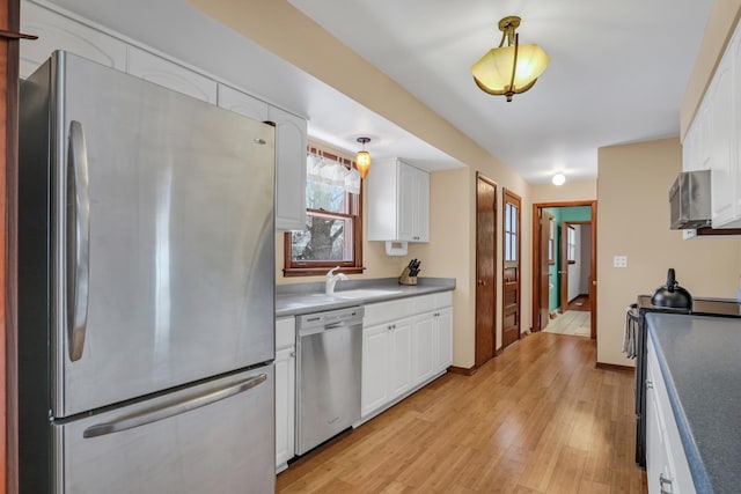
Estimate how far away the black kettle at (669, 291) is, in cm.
232.4
